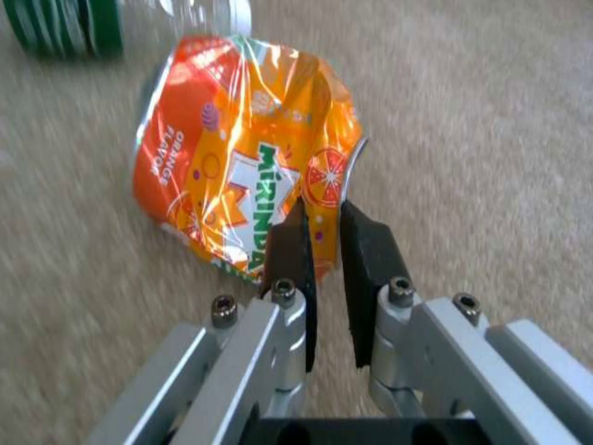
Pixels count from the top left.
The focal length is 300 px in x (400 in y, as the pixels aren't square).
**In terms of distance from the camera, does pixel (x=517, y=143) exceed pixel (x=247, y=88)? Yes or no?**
yes

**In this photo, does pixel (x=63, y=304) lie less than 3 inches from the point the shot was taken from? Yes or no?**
no

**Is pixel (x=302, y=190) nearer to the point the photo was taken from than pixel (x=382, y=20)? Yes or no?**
yes

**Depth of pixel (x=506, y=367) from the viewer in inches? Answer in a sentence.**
The camera is 2.3 inches from pixel (x=506, y=367).

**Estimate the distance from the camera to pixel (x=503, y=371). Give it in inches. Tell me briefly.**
Depth: 2.3 inches.

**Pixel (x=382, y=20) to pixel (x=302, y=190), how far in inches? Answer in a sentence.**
It's about 11.5 inches.

